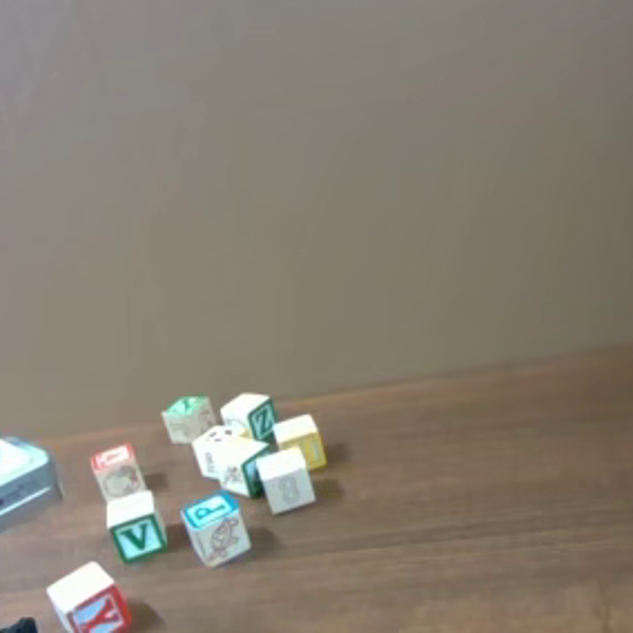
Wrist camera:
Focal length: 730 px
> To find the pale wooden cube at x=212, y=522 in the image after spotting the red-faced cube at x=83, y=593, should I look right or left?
right
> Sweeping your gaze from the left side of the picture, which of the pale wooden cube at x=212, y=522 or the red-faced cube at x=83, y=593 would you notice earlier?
the red-faced cube
